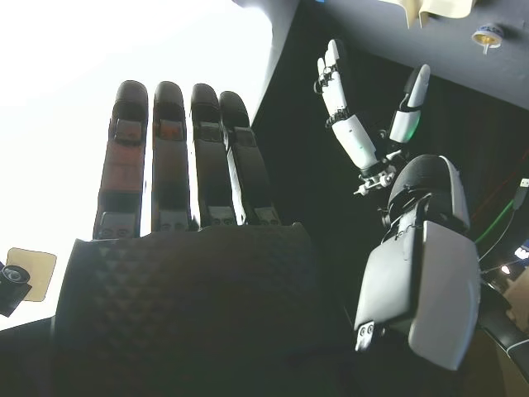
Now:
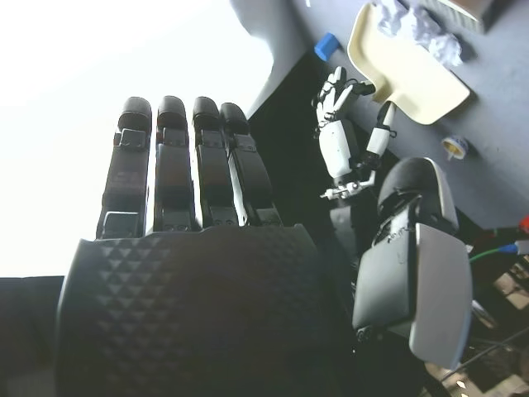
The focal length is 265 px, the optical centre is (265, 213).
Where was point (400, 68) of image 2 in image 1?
out of view
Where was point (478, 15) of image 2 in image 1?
out of view
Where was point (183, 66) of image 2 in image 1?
[193, 63]
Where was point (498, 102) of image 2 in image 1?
out of view
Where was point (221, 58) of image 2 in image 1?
[224, 41]
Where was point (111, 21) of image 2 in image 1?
[122, 45]
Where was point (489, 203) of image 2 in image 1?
out of view
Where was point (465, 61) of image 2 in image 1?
out of view
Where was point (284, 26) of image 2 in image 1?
out of view
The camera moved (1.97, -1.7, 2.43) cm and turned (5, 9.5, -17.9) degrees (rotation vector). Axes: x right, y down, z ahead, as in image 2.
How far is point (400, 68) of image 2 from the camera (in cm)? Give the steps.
Same point in image 1: out of view, so can't triangulate
Depth ~ 37.6 cm
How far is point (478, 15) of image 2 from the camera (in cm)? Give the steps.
Same point in image 1: out of view, so can't triangulate
Depth ~ 21.8 cm
